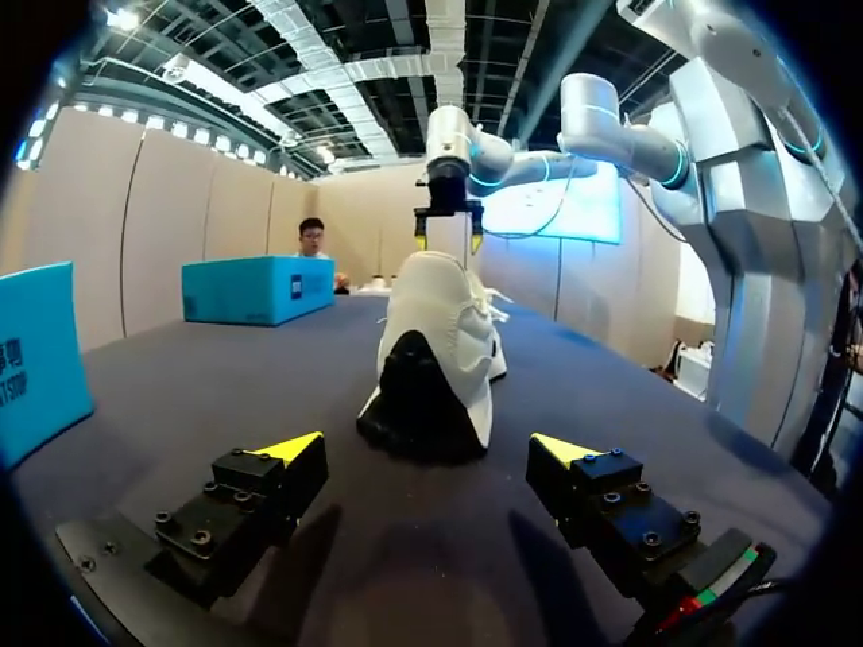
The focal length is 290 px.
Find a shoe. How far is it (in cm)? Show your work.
Pixel: (426, 411)
Endpoints: (380, 344), (488, 372)
Apparent size = √((488 - 380)² + (372 - 344)²) = 112 px
True size ≈ 6.9 cm
Depth = focal length × true size / apparent size = 290 × 6.9 / 112 = 17.9 cm
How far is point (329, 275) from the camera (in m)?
0.81
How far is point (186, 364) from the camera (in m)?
0.27
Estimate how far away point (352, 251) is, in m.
2.63
